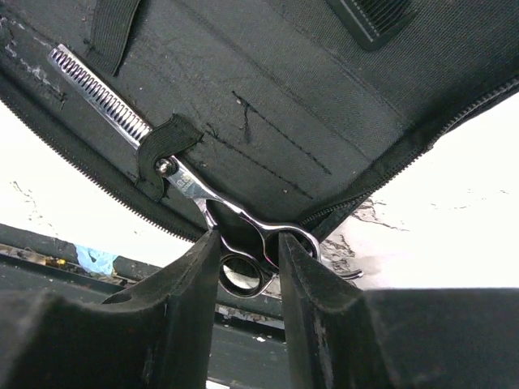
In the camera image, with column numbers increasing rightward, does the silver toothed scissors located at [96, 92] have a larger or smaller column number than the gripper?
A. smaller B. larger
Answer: A
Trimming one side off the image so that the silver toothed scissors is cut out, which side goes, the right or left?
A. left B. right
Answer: A
